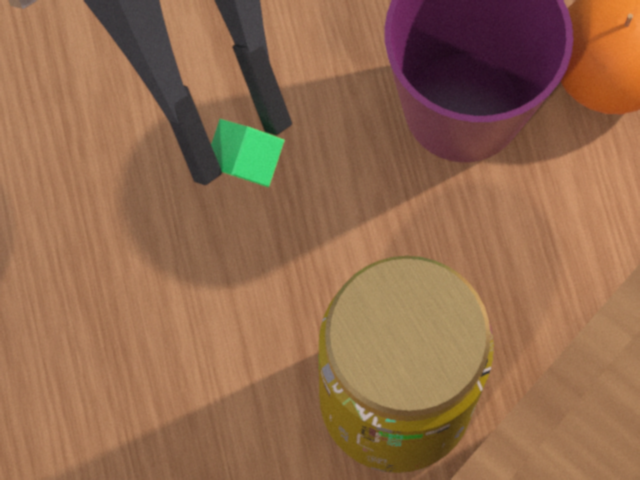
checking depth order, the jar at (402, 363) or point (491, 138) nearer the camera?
The jar at (402, 363).
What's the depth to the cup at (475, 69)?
34.7 inches.
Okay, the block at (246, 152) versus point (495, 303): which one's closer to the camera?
The block at (246, 152).
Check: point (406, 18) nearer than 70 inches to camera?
Yes.
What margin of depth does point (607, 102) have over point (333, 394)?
4.5 inches.
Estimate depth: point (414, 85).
34.6 inches.
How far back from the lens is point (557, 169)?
34.3 inches.
